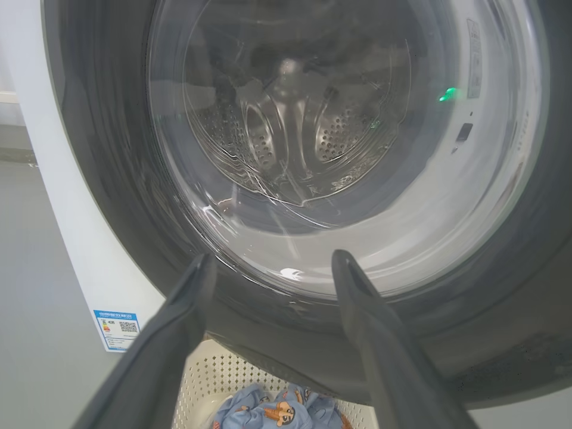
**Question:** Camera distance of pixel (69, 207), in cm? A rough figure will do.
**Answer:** 35 cm

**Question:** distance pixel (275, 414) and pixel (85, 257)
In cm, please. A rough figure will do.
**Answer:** 34 cm

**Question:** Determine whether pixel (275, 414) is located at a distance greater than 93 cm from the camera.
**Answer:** No

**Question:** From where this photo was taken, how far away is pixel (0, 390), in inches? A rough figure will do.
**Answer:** 18 in

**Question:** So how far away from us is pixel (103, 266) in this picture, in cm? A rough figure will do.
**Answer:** 40 cm

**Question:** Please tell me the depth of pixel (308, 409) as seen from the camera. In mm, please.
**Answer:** 441 mm

